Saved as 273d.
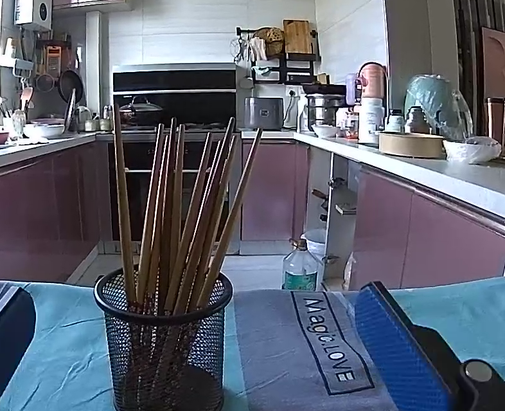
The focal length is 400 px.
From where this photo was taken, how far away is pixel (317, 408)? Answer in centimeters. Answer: 26
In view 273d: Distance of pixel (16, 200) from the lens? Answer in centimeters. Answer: 126
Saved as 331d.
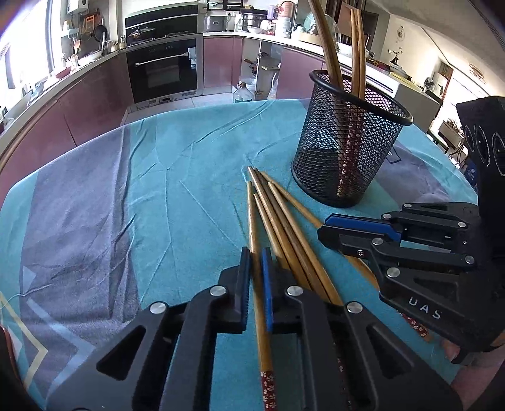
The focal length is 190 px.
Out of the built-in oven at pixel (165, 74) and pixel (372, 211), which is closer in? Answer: pixel (372, 211)
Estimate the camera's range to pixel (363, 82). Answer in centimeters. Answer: 13
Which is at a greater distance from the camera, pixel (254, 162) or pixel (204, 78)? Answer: pixel (204, 78)
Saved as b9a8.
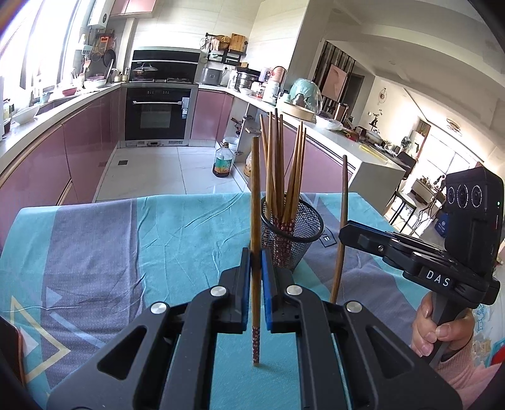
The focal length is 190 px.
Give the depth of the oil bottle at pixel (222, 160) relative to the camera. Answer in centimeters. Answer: 177
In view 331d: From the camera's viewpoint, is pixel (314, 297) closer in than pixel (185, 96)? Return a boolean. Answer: True
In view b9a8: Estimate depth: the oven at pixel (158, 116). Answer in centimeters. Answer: 185
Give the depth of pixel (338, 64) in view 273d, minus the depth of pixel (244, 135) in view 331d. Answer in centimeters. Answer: 214
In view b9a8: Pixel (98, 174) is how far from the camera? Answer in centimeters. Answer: 125
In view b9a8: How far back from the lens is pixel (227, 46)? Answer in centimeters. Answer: 193
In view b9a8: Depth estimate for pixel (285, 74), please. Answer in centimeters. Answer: 146
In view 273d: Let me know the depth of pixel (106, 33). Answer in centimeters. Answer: 257
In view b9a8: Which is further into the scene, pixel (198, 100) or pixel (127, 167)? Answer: pixel (198, 100)
